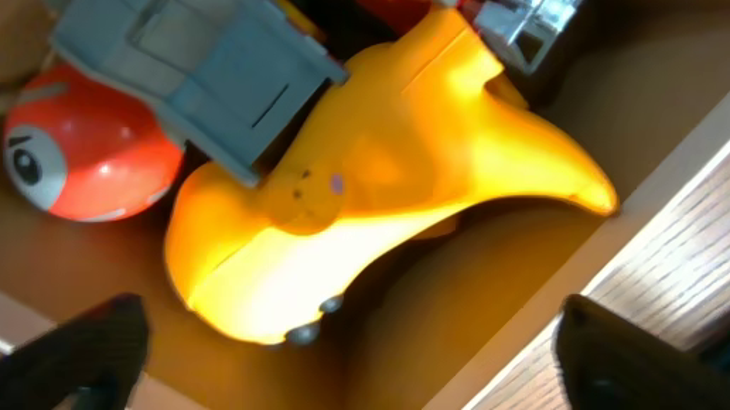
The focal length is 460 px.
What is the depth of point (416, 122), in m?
0.114
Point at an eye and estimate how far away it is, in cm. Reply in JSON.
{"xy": [36, 160], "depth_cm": 13.8}
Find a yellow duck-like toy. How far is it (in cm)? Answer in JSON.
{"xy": [419, 146], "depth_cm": 11.4}
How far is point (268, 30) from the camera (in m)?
0.123
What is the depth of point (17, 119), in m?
0.140
